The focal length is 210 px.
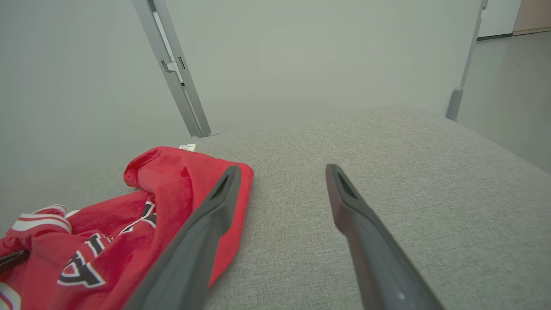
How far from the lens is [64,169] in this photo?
0.424 m

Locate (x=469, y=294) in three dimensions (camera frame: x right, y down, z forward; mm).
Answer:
(140, 101, 145)

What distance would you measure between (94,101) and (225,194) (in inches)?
32.99

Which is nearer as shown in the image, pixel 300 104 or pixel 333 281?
pixel 333 281

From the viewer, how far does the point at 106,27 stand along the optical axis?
0.579 metres

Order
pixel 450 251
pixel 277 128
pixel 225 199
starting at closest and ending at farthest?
pixel 225 199 → pixel 450 251 → pixel 277 128

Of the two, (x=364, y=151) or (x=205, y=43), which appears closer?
(x=364, y=151)

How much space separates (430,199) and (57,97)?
3.262 feet

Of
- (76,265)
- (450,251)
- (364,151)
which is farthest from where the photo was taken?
(364,151)

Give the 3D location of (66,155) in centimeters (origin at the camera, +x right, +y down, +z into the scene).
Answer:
(-76.6, 0.6, 75.6)

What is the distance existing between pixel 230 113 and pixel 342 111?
40.0 centimetres

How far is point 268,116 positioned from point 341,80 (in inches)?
10.89

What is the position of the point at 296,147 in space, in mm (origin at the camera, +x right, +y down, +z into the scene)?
(35, -11, 345)

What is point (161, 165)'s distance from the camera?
0.904 ft

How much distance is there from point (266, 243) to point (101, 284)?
5.13 inches

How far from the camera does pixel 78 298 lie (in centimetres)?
14.3

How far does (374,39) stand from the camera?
2.174 feet

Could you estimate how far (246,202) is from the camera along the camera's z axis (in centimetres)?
23.4

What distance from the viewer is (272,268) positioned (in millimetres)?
187

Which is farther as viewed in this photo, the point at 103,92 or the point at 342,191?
the point at 103,92

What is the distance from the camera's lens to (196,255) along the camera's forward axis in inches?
2.53

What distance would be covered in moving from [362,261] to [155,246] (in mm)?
152

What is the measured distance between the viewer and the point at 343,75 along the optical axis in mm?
711
